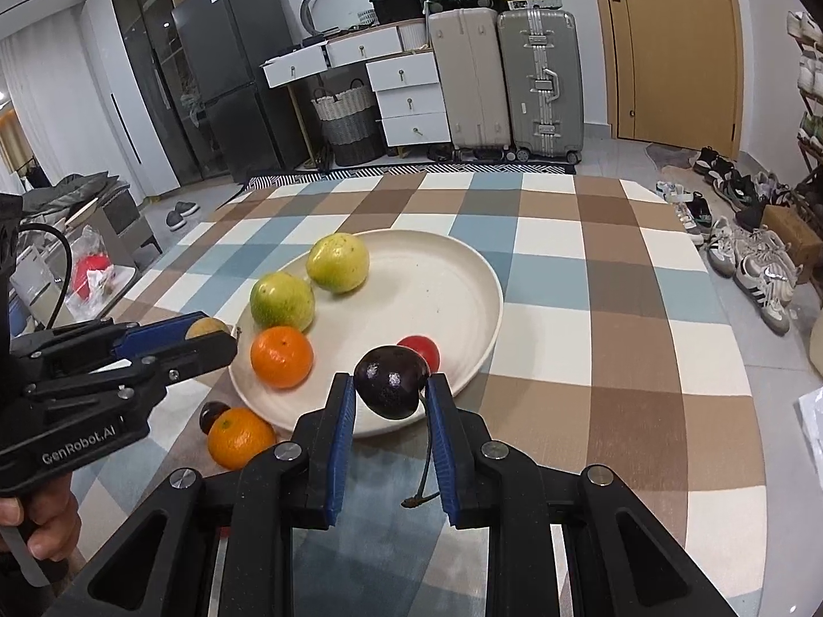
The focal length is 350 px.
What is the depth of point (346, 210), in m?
0.423
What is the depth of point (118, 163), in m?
2.456
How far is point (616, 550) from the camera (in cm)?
4.2
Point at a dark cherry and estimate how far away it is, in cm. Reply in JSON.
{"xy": [389, 377], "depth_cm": 11.5}
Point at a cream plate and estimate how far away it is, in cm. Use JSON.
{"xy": [427, 284], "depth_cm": 27.7}
